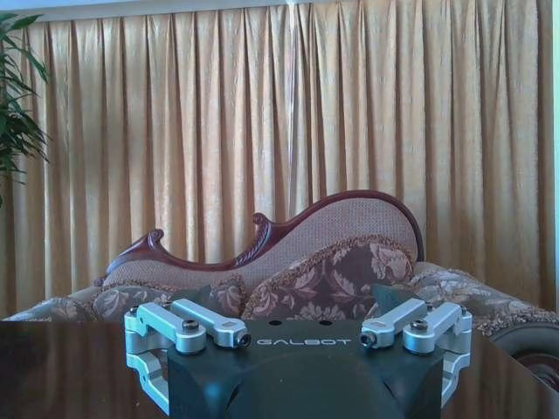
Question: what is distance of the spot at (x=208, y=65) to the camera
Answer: 231.8 cm from the camera.

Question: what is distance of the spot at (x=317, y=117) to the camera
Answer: 227.7 cm from the camera.

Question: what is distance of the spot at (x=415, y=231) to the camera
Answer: 168.2 cm from the camera.

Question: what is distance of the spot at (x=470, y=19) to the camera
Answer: 218.3 cm from the camera.

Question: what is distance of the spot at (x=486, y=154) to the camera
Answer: 218.5 cm from the camera.

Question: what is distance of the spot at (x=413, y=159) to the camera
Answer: 222.0 cm from the camera.

